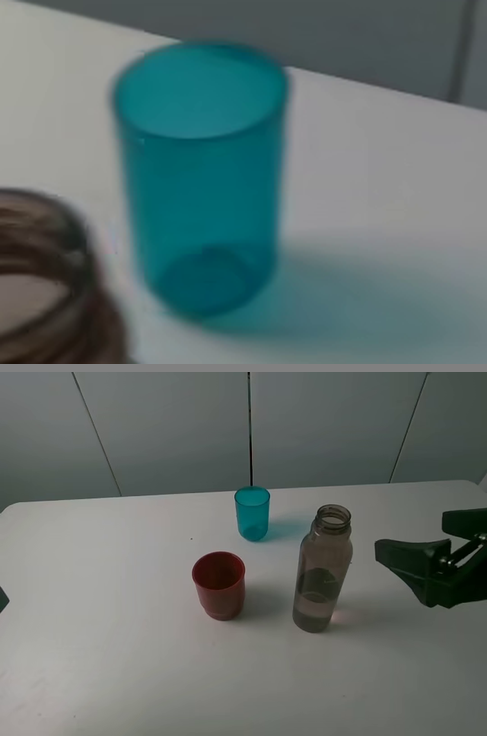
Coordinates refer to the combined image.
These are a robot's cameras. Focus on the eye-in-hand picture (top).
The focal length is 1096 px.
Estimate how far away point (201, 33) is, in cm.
77.7
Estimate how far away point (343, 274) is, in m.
0.468
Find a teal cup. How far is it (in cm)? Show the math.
Location: (202, 177)
Edge pixels: (185, 317), (204, 44)
Size in pixels = √((204 − 185)² + (317 − 44)²) = 274 px
Actual size ≈ 10.8 cm
Distance = focal length × actual size / size in pixels = 1096 × 10.8 / 274 = 43.2 cm
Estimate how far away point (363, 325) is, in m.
0.448
